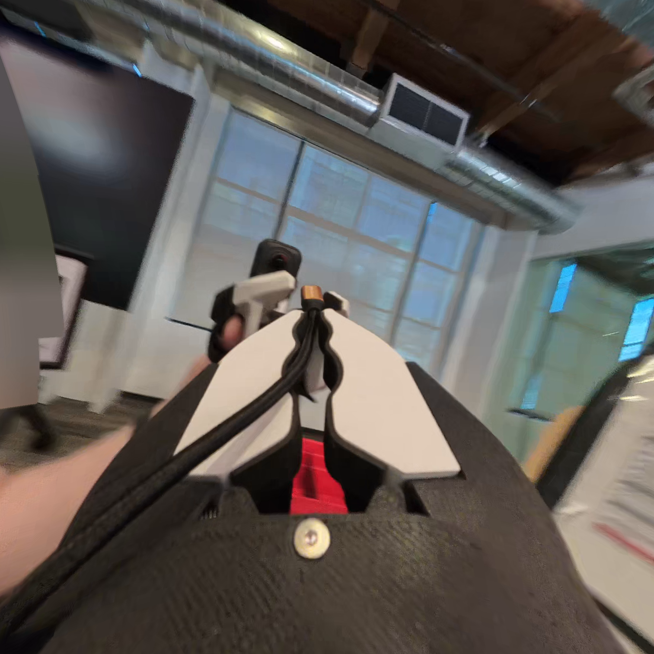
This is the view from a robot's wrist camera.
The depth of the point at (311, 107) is 2.36 m.
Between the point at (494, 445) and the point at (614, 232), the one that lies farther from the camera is the point at (614, 232).
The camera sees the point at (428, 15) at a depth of 2.21 m.
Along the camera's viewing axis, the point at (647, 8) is 1.34 m out.
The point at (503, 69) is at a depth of 2.48 m.
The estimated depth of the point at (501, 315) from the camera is 3.25 m.
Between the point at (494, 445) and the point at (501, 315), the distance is 3.66 m.
